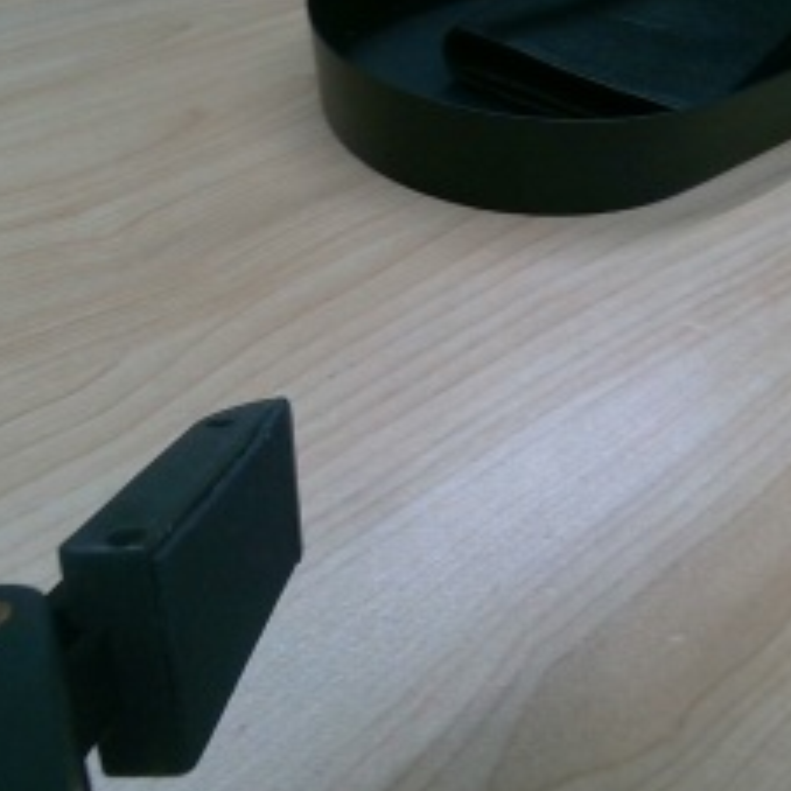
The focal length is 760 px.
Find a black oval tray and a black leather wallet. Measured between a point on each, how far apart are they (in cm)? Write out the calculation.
Black oval tray: pixel (484, 155), depth: about 21.1 cm
Black leather wallet: pixel (575, 47), depth: about 24.5 cm
Difference across the image: about 5.5 cm
Depth difference = 24.5 - 21.1 = 3.4 cm
Straight-line distance = sqrt(difference across the image^2 + depth difference^2) = sqrt(5.5^2 + 3.4^2) = 6.5 cm
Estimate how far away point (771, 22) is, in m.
0.266
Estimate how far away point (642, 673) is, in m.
0.139
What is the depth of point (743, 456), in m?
0.171
